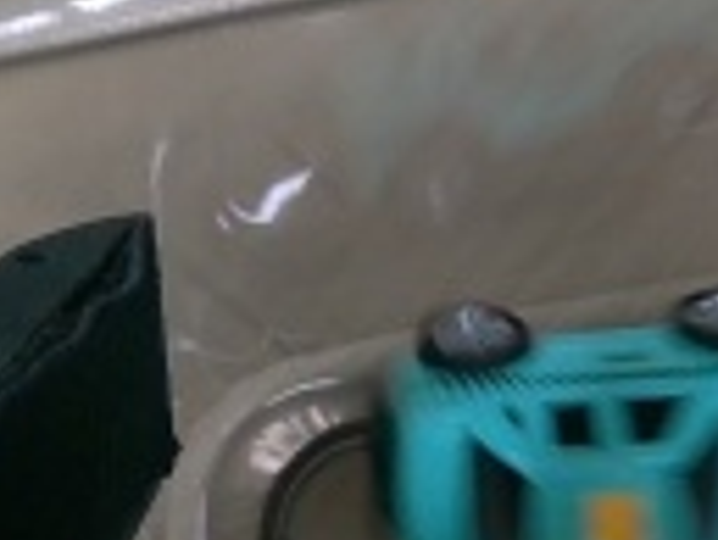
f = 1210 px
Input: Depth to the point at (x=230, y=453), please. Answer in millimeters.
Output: 213 millimetres.
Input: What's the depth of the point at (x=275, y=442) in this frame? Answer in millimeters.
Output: 212 millimetres.
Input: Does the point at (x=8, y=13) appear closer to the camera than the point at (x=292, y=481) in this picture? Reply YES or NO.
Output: YES.
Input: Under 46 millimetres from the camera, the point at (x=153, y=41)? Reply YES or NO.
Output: NO.
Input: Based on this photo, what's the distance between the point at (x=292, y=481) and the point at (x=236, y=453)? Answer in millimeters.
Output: 11 millimetres.
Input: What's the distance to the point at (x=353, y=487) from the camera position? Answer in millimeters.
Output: 209 millimetres.
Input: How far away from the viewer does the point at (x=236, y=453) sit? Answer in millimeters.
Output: 213 millimetres.
